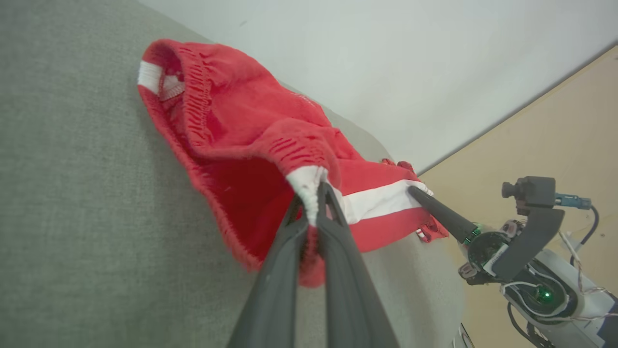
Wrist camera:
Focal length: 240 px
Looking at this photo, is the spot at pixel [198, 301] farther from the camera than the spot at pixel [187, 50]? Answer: nope
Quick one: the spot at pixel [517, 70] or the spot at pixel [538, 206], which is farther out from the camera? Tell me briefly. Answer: The spot at pixel [517, 70], it's more distant.
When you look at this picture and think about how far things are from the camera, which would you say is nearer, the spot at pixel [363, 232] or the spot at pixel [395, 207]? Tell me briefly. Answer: It's the spot at pixel [363, 232].
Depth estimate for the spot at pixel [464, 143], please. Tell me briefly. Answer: Looks like 1.161 m.
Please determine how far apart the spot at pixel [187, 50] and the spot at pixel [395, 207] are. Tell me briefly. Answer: Just about 0.251 m.
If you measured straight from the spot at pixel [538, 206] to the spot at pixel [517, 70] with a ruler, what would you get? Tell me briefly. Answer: My estimate is 0.964 m.
